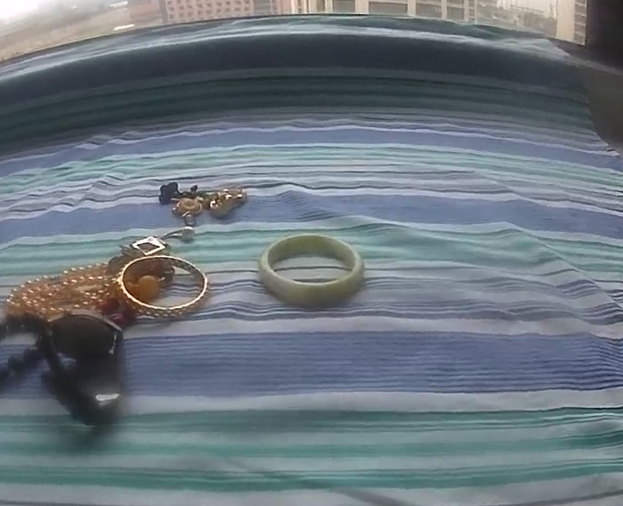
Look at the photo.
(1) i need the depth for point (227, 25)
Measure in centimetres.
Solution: 79.7 centimetres.
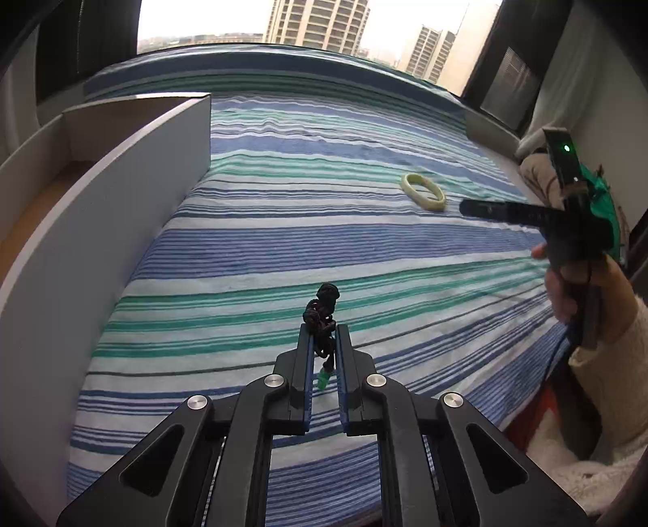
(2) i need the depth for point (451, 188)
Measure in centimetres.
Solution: 40.5 centimetres.
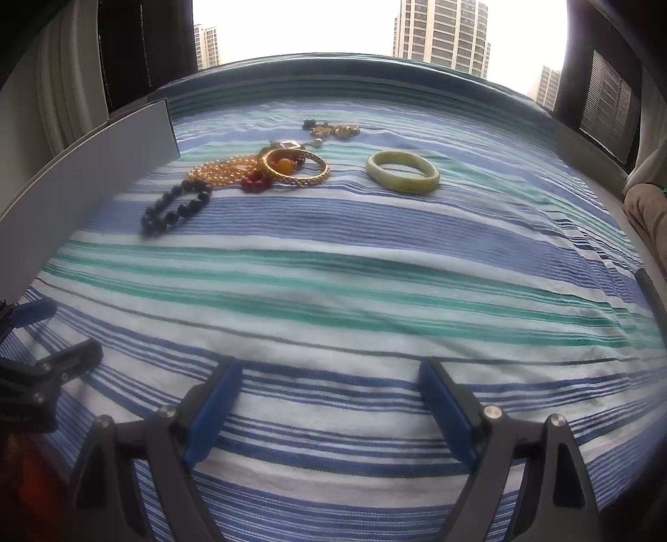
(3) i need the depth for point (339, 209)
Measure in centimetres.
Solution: 20.2 centimetres.
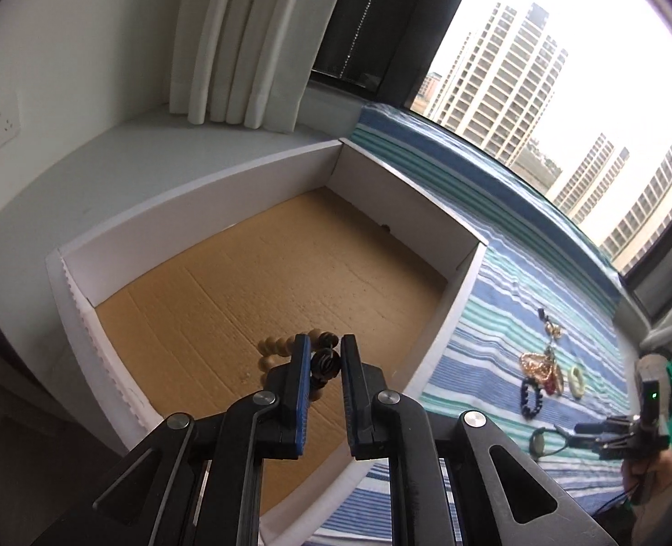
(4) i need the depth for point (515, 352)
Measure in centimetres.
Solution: 39.7 centimetres.
